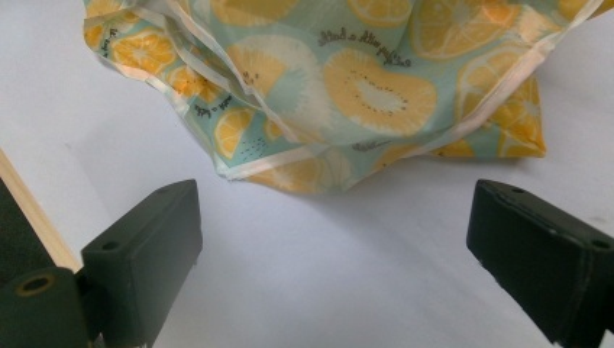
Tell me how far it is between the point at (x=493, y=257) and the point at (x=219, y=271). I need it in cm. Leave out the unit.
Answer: 13.3
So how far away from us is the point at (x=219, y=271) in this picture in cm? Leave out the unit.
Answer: 17.1
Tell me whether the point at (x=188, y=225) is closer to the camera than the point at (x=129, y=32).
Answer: yes
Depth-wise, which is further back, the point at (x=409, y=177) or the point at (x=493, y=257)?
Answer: point at (x=409, y=177)
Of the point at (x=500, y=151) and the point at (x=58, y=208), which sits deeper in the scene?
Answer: point at (x=58, y=208)
